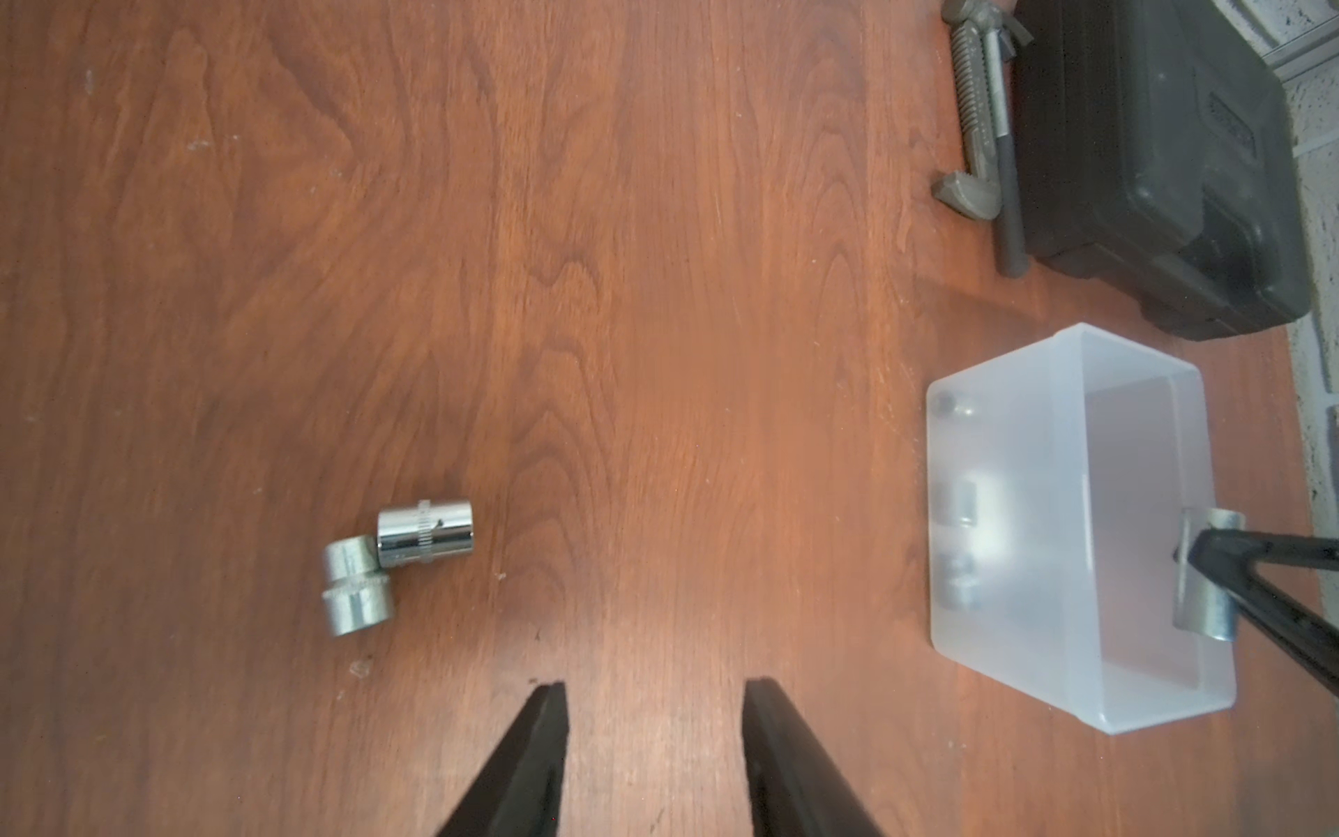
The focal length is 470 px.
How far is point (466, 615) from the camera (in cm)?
15.1
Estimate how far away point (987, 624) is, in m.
0.206
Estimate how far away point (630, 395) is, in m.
0.183
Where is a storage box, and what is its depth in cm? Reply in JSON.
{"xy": [1067, 431], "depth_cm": 18.4}
